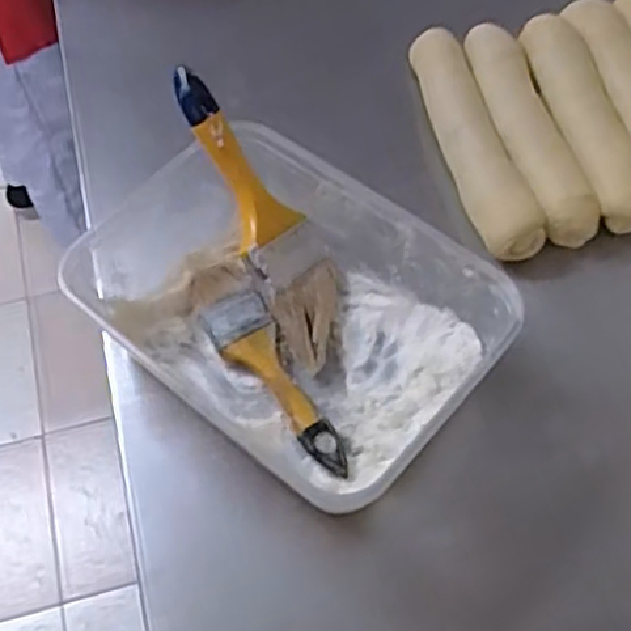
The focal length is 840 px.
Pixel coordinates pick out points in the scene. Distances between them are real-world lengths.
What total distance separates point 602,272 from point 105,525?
3.454 ft

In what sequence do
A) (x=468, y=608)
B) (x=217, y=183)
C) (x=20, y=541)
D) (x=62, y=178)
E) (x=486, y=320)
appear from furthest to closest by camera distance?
1. (x=20, y=541)
2. (x=62, y=178)
3. (x=217, y=183)
4. (x=486, y=320)
5. (x=468, y=608)

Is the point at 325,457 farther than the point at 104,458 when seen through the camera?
No

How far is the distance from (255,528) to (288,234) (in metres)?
0.208

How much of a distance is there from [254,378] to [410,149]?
0.245 m

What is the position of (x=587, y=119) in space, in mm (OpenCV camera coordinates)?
(222, -160, 690)

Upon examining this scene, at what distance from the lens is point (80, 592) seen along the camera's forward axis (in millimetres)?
1378

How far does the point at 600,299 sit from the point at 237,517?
0.317 meters

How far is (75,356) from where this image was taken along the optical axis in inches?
59.25

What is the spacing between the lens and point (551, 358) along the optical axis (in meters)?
0.593

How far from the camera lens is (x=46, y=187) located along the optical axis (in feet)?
4.302

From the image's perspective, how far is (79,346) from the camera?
1499mm

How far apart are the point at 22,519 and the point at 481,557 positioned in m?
1.135

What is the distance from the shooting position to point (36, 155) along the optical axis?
4.146 ft

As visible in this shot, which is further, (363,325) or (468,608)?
(363,325)

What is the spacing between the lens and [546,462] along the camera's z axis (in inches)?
21.46

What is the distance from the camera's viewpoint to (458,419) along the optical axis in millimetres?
560

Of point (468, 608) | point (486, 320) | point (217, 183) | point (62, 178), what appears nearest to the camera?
point (468, 608)

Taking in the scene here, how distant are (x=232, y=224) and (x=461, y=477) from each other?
0.859 feet

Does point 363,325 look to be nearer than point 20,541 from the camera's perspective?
Yes

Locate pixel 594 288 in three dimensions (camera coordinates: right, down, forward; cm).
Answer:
(21.3, -2.1, 64.7)

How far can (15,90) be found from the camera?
115.5 cm

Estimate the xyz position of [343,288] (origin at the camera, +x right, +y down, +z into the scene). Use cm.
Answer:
(2.1, -2.0, 63.0)
